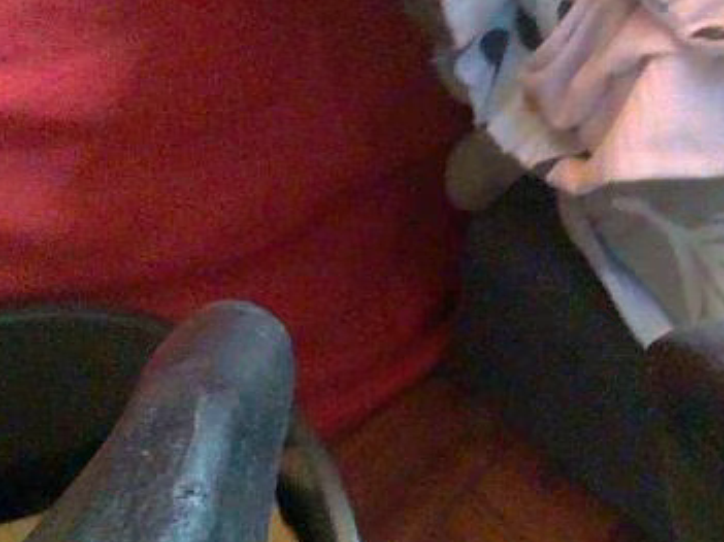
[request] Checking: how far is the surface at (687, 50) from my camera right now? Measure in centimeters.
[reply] approx. 29.2 cm
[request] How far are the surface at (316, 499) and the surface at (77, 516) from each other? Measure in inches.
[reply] approx. 12.4 in
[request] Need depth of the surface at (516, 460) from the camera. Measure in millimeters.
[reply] approx. 662 mm
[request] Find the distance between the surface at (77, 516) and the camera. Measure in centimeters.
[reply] approx. 6.4 cm
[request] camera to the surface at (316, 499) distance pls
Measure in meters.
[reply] approx. 0.367 m
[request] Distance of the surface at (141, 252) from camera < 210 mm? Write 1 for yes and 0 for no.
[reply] 0
